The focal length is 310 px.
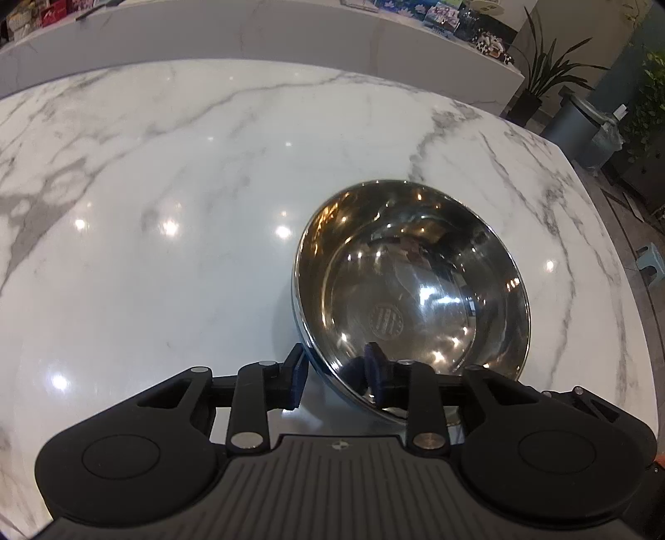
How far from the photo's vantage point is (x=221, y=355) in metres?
0.172

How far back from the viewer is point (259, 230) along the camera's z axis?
21.7cm

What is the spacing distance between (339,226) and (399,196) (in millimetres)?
39

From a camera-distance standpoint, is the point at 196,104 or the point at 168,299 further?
the point at 196,104

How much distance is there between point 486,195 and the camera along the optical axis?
309 millimetres

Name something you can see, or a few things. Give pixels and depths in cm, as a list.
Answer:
- white marble table (166, 208): 20.6 cm
- grey bin (578, 129): 115.9 cm
- bowl (416, 287): 17.3 cm

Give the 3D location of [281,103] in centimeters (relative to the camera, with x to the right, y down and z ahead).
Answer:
(-6.2, -18.8, 29.6)

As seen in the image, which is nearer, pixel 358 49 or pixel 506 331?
pixel 506 331

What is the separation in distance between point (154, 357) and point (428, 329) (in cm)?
16.2

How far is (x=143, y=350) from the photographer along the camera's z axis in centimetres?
15.9

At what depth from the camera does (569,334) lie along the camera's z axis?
25.3 cm

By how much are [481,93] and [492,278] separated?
5.068 feet

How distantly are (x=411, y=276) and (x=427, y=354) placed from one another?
45 millimetres

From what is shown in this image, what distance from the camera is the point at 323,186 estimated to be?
0.251 m

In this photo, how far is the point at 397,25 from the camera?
95.3 cm

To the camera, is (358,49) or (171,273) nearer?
(171,273)

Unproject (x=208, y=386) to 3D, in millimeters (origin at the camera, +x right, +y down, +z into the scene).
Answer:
(-40, 33, 85)

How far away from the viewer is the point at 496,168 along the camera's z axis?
0.347 meters
